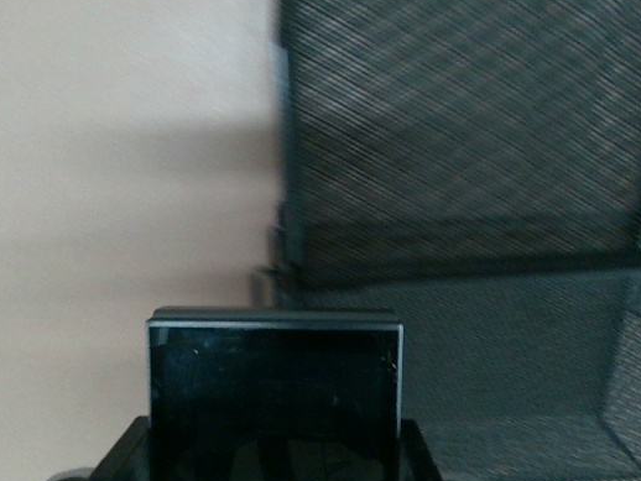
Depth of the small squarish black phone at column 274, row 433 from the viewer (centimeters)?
Roughly 13.7 centimeters from the viewpoint.

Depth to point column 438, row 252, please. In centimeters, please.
33.3 centimeters, roughly.

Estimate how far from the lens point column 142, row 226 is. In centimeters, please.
31.7 centimeters, roughly.

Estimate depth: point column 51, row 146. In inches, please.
I'd say 11.8 inches.

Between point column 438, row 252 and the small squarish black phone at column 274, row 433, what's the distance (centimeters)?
About 22.3 centimeters apart.

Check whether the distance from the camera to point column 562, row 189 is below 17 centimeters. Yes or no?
No

